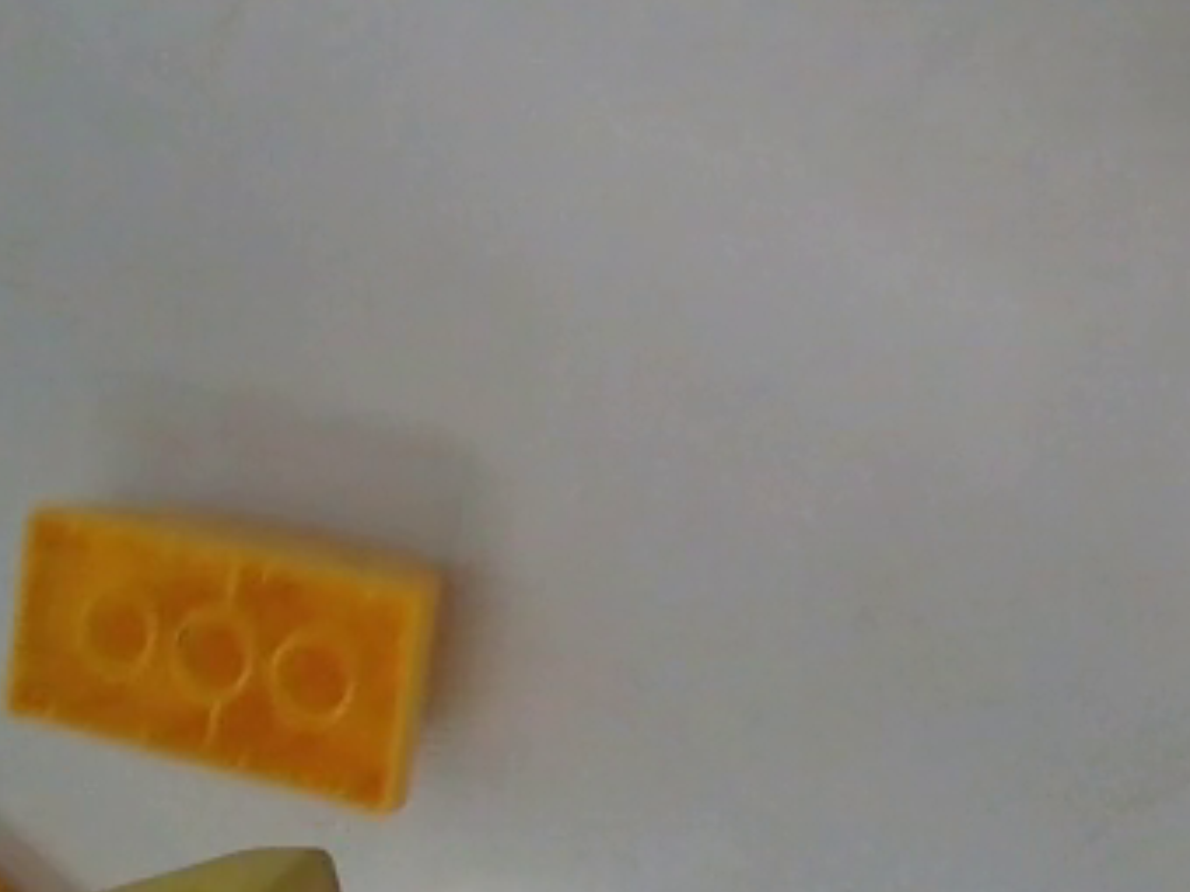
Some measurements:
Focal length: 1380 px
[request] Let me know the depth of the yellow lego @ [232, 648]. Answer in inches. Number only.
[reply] 8
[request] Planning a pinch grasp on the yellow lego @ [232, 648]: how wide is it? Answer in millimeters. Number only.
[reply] 33
